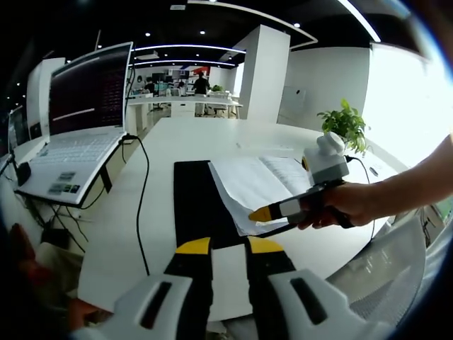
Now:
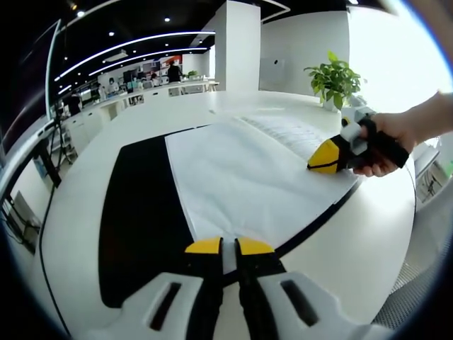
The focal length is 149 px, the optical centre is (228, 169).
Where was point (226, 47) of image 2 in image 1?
[254, 71]
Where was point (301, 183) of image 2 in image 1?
hidden
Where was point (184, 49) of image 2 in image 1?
[213, 62]
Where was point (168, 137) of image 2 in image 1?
[210, 163]
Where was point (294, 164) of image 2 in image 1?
[285, 196]
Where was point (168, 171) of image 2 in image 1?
[214, 188]
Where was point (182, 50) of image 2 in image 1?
[211, 63]
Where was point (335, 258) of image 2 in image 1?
[294, 245]
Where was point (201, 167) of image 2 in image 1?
[233, 190]
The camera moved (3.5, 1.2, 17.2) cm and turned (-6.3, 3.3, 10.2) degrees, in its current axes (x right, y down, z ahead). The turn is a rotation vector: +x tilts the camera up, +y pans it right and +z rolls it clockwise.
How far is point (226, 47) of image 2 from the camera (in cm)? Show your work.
Match in image 1: (254, 71)
Lens distortion: too large to triangulate
Depth by eye ~ 203.5 cm
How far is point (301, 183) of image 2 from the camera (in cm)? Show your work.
Match in image 1: hidden, so can't triangulate
Depth by eye ~ 17.3 cm
